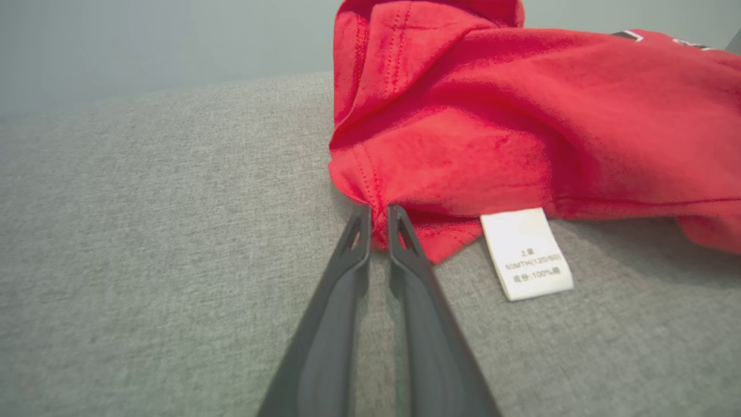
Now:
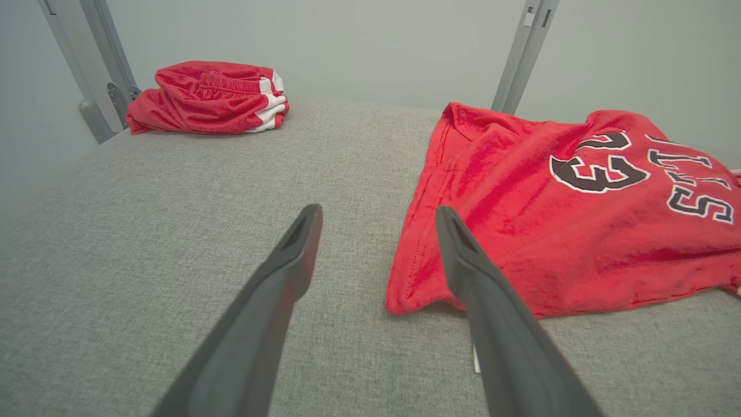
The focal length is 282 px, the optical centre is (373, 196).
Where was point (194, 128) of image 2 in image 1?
out of view
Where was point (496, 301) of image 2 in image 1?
on the gripper
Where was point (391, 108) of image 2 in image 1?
[195, 102]
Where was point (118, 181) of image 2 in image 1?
out of view
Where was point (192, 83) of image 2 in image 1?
out of view
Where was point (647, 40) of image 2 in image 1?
out of view
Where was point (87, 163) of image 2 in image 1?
out of view
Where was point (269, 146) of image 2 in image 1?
out of view
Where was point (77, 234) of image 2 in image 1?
out of view
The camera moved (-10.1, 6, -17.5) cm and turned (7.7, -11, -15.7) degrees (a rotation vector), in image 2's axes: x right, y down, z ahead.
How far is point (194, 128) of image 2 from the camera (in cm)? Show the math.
Same point in image 1: out of view, so can't triangulate
Depth by eye ≈ 30.0 cm
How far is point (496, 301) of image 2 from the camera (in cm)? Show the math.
Same point in image 1: it moves with the camera, so can't triangulate
Depth by eye ≈ 6.8 cm
